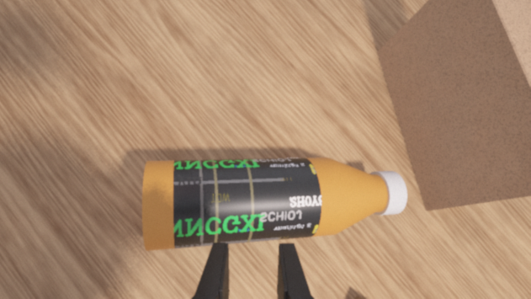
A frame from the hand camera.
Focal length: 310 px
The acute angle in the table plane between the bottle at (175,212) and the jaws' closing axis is 5 deg.
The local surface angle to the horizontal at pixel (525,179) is 90 deg.
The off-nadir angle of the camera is 22 deg.
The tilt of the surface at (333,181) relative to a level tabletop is 12 deg.
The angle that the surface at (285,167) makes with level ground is 39 deg.
